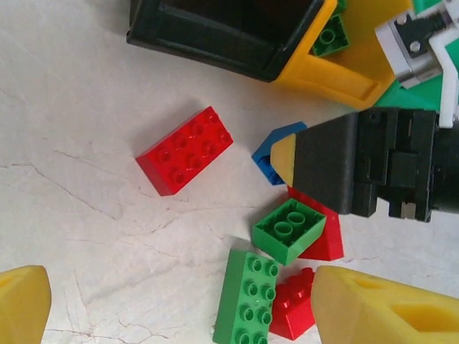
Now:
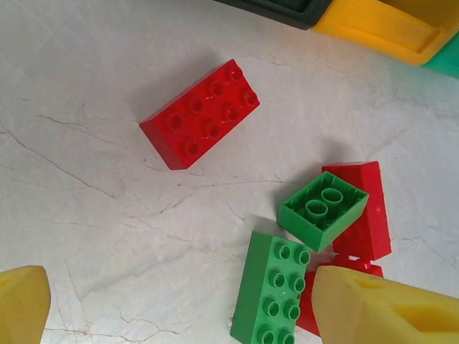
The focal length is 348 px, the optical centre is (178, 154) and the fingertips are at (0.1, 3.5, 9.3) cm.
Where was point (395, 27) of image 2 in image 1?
[342, 80]
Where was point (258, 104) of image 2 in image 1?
[231, 142]
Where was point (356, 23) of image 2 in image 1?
[309, 77]
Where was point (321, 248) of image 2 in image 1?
[288, 262]
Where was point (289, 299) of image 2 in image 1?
[262, 306]
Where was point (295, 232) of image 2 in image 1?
[266, 249]
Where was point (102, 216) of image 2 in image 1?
[105, 234]
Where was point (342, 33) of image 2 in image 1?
[299, 85]
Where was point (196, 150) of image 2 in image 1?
[182, 179]
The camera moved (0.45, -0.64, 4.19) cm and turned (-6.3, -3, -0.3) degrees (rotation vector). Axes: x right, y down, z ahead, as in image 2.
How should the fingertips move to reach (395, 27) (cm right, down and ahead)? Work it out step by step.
Same point in image 1: (342, 80)
Lens distortion: small, but the parallax is too slight for a reliable depth
Depth by eye ~ 23.4 cm
Right of the camera ~ 14.8 cm
Down from the camera ~ -8.7 cm
From the fingertips = (right, down, depth) - fingertips = (14.8, -8.7, 23.4) - (0.1, 3.5, 9.3) = (14.7, -12.2, 14.1) cm
Would the fingertips close on that exact spot? no
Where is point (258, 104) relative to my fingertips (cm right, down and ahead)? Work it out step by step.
Same point in image 1: (231, 142)
Lens distortion: small
Corrected for the turn = (231, 142) rotated by (6.3, 3, 0.3) degrees = (251, 103)
Disparity in x = 251 - 258 = -7 px, too small to triangulate
Depth by eye ~ 20.2 cm
Right of the camera = (x - centre x) * depth / focal length = (258 - 178) * 20.2 / 348 = 4.6 cm
Down from the camera = (y - centre y) * depth / focal length = (104 - 154) * 20.2 / 348 = -2.9 cm
From the fingertips = (right, down, depth) - fingertips = (4.6, -2.9, 20.2) - (0.1, 3.5, 9.3) = (4.5, -6.4, 10.9) cm
Would the fingertips close on that exact spot? no
